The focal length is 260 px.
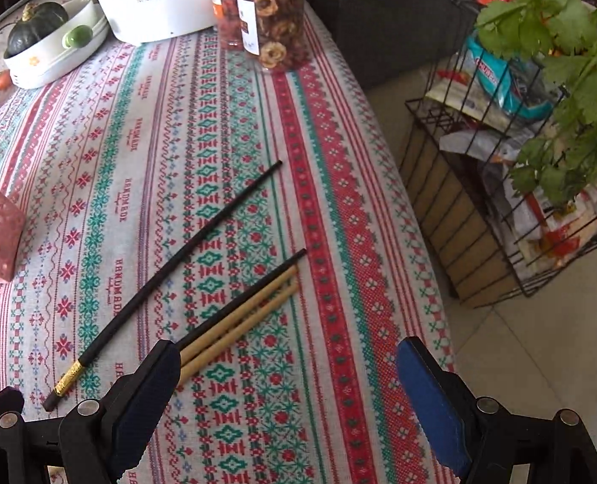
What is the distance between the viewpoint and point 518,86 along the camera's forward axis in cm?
21.9

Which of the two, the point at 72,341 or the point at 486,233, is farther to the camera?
the point at 486,233

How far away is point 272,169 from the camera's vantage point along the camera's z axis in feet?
0.75

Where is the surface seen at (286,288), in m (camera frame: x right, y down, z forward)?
(-0.007, 0.028, 0.187)

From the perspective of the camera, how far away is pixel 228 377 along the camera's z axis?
0.17 metres

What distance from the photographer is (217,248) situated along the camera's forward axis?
0.660 feet

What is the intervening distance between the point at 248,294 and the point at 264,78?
21.4cm

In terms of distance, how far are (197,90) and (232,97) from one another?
0.04 metres

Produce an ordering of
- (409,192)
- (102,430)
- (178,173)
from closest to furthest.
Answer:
(102,430), (178,173), (409,192)

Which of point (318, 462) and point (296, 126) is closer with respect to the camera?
point (318, 462)

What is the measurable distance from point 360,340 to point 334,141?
0.15 metres

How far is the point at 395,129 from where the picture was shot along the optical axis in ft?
2.12

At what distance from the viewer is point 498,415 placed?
6.1 cm

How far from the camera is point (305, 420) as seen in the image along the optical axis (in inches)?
5.99

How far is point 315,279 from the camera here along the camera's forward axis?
0.19 metres

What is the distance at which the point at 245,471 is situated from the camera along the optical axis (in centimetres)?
13.7

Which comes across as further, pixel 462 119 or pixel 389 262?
pixel 462 119

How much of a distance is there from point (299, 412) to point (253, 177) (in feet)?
0.53

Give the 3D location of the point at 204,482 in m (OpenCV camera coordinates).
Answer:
(-0.053, 0.137, 0.133)

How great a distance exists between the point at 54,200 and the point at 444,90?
45.7 cm

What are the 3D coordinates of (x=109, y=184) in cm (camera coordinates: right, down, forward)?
(-15.9, -5.0, 22.6)

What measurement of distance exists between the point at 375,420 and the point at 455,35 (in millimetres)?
1041

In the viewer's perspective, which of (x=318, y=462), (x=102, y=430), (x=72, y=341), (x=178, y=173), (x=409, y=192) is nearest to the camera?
(x=102, y=430)
